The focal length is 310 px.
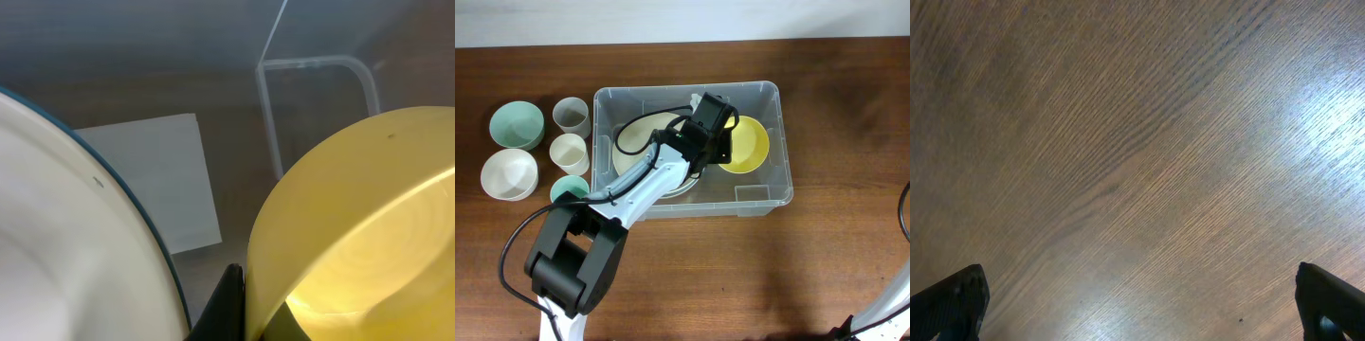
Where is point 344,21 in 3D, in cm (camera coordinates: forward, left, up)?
(20.3, -8.0, 10.2)

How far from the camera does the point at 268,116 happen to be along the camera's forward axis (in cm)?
18.4

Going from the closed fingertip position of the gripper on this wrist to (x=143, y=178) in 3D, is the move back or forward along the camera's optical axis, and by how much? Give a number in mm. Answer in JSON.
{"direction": "forward", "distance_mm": 71}

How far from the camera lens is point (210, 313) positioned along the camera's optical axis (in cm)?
6.5

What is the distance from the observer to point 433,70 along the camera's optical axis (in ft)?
0.695

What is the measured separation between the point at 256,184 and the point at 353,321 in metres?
0.087

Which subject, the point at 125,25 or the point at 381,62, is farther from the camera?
the point at 381,62

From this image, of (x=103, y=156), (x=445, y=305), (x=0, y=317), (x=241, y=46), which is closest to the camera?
(x=445, y=305)

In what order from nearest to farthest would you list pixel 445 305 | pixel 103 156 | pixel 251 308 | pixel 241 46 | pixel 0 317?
pixel 251 308 < pixel 445 305 < pixel 0 317 < pixel 103 156 < pixel 241 46

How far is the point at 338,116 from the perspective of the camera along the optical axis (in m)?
0.193

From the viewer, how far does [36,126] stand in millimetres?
99

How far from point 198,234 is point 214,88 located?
8.3 cm

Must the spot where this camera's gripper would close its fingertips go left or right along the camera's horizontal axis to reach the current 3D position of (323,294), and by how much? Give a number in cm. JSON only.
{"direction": "right", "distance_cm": 2.9}

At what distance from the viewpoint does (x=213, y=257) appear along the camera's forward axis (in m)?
0.169

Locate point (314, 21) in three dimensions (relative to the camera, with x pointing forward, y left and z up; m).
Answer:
(0.198, -0.057, 0.098)

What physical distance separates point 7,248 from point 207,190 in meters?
0.092

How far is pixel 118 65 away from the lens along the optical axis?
0.171 metres

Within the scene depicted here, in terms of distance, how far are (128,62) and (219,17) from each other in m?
0.061

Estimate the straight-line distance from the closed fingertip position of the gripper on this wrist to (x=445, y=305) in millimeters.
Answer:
77

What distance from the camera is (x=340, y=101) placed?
195mm

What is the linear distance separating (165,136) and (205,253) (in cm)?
6.7

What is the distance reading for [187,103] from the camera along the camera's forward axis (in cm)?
17.5

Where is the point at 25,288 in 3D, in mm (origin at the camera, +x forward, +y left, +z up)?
(135, 85, -50)

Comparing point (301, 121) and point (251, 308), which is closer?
point (251, 308)

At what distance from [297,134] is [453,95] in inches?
5.10

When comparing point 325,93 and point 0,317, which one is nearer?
point 0,317

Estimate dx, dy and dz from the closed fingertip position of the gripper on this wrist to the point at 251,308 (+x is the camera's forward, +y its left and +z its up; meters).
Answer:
(-0.028, 0.001, 0.004)
